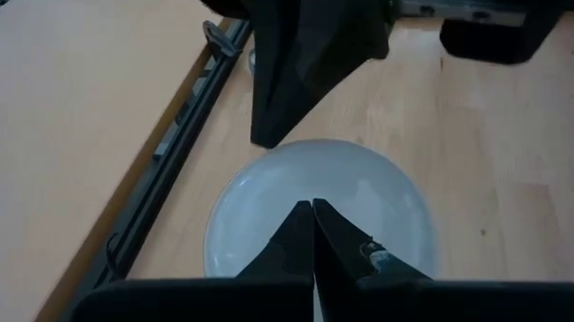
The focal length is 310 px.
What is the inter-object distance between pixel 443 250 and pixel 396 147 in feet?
0.392

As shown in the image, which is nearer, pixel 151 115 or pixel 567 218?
pixel 567 218

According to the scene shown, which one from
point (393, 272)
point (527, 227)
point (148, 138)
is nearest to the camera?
point (393, 272)

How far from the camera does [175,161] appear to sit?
371 mm

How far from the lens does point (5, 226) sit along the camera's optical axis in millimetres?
330

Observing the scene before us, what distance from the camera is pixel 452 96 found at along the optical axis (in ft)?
1.220

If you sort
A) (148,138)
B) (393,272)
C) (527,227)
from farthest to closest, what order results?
(148,138), (527,227), (393,272)

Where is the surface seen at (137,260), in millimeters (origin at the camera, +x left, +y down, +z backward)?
(153, 102, -311)

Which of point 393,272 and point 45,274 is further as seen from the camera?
point 45,274

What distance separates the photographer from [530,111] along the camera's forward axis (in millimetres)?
341

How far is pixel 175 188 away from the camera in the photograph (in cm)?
35.9

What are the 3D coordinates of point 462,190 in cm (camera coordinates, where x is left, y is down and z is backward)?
(-17.0, 2.9, -29.9)

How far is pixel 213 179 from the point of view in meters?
0.358

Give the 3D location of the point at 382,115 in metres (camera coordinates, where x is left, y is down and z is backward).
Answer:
(-0.115, -0.055, -0.373)

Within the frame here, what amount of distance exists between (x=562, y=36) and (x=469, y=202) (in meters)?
0.303

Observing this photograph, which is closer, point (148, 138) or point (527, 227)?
point (527, 227)

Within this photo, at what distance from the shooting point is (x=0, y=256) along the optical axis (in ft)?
1.012

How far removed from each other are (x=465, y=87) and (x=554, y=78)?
10.1cm

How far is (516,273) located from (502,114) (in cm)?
18.1

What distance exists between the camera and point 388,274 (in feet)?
0.195

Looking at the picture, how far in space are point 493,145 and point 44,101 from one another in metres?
0.609

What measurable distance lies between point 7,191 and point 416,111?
1.636 ft

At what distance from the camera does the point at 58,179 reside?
0.356m
